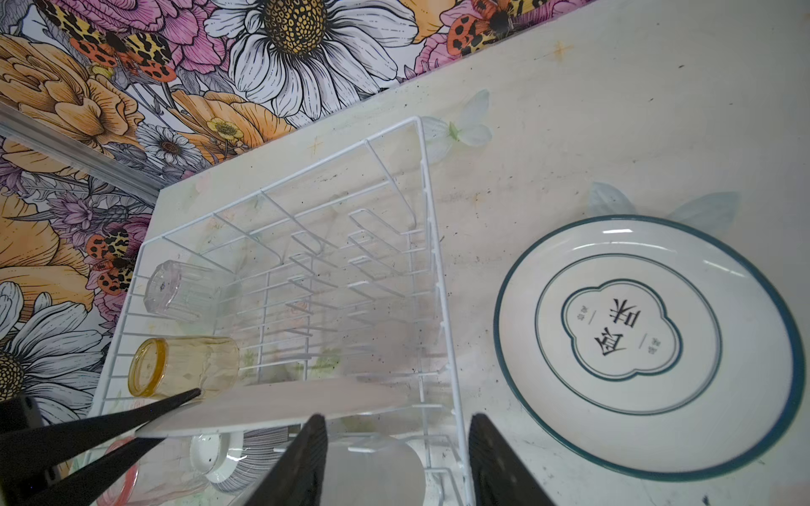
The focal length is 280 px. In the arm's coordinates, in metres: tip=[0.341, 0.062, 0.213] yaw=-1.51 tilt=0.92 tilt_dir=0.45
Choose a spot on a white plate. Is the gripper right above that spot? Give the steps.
White plate: pixel (651, 357)
Going straight down, the gripper lands at: (490, 397)
Offset right in the image ≈ 0.122 m
Offset up in the image ≈ 0.029 m
Image right, in the arm's axes = (cos(yaw), sin(yaw)) = (cos(-1.51), sin(-1.51)) = (0.061, -0.998)
Image up, in the arm's axes = (-sin(yaw), cos(yaw)) = (0.998, 0.061)
Move = offset right × image right + offset up × image up = 0.122 × (0.061, -0.998) + 0.029 × (0.998, 0.061) = (0.036, -0.120) m
Goal = tip + move = (0.341, 0.062) + (0.036, -0.120) = (0.377, -0.058) m
Length of the move = √(0.036² + (-0.120)²) = 0.125 m
Lined up (within 0.02 m)? 0.125 ≥ 0.02, so no
